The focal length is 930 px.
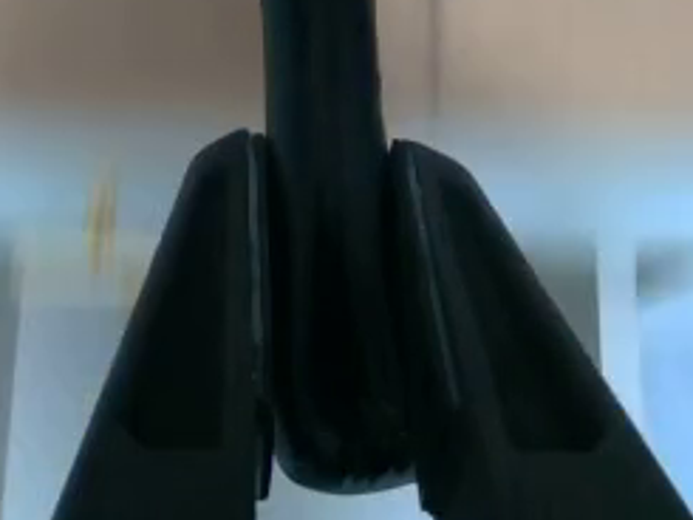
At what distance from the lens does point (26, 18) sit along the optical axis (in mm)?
177

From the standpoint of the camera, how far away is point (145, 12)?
0.178 m

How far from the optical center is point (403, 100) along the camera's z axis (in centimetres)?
17.6

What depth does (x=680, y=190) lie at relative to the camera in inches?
7.16

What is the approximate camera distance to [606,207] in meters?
0.183

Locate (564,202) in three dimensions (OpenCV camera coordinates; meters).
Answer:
(0.041, -0.011, 0.181)

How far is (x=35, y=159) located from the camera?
0.170 meters

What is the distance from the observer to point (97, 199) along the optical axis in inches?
6.71

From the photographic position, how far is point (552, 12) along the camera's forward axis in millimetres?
182

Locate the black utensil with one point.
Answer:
[306,24]

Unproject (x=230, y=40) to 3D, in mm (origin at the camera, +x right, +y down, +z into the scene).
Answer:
(-23, -43, 178)
